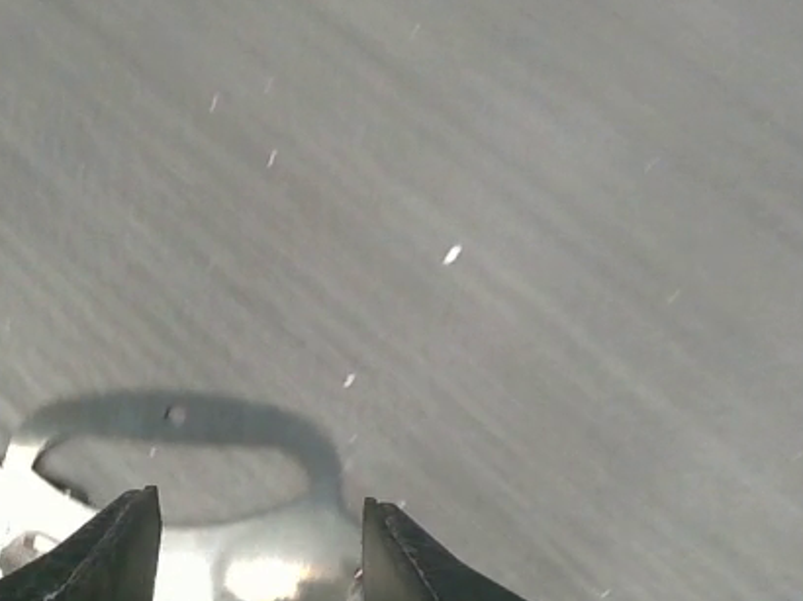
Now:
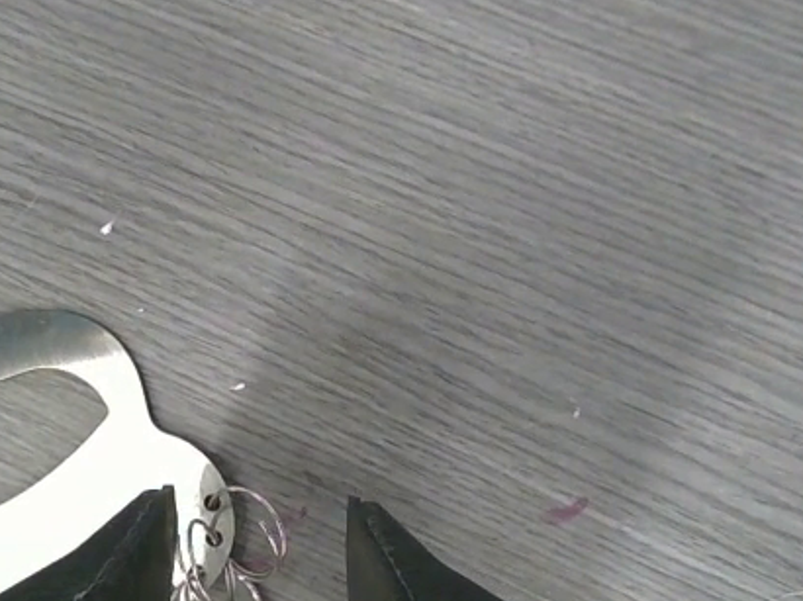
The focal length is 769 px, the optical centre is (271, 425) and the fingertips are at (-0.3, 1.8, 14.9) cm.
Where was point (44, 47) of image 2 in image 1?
[349, 265]
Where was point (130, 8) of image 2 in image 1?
[408, 264]
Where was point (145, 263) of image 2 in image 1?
[366, 409]
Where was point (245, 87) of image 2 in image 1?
[465, 333]
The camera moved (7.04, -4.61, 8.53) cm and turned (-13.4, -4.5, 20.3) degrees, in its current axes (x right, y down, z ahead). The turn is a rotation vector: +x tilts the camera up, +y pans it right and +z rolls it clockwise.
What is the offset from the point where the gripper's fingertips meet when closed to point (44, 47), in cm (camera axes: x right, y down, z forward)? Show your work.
Same point in image 1: (349, 265)
Lens distortion: small
Corrected for the turn = (349, 265) rotated by (13.4, 4.5, -20.3) degrees = (319, 35)
Parallax in x = 319 - 44 = 275 px
Pixels from centre = 319 - 271 = 48 px
Depth = (focal length * move right - pixels from centre * move ahead) / parallax = (769 * 7.04 - 48 * 8.53) / 275 = (5413.76 - 409.44) / 275 = 5004.32 / 275 = 18.2 cm
Right of the camera = (x - centre x) * depth / focal length = (44 - 271) * 18.2 / 769 = -5.4 cm
Down from the camera = (y - centre y) * depth / focal length = (47 - 425) * 18.2 / 769 = -8.9 cm
From the fingertips = (right, down, depth) - fingertips = (-5.4, -8.9, 18.2) - (-0.3, 1.8, 14.9) = (-5.1, -10.7, 3.3) cm
If I closed now, would that point be between the fingertips? no
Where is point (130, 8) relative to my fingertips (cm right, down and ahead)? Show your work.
Same point in image 1: (408, 264)
Lens distortion: small
Corrected for the turn = (408, 264) rotated by (13.4, 4.5, -20.3) degrees = (380, 8)
Parallax in x = 380 - 130 = 250 px
Pixels from centre = 380 - 271 = 109 px
Depth = (focal length * move right - pixels from centre * move ahead) / parallax = (769 * 7.04 - 109 * 8.53) / 250 = (5413.76 - 929.77) / 250 = 4483.99 / 250 = 17.9 cm
Right of the camera = (x - centre x) * depth / focal length = (130 - 271) * 17.9 / 769 = -3.3 cm
Down from the camera = (y - centre y) * depth / focal length = (8 - 425) * 17.9 / 769 = -9.7 cm
From the fingertips = (right, down, depth) - fingertips = (-3.3, -9.7, 17.9) - (-0.3, 1.8, 14.9) = (-3.0, -11.5, 3.0) cm
If I closed now, would that point be between the fingertips? no
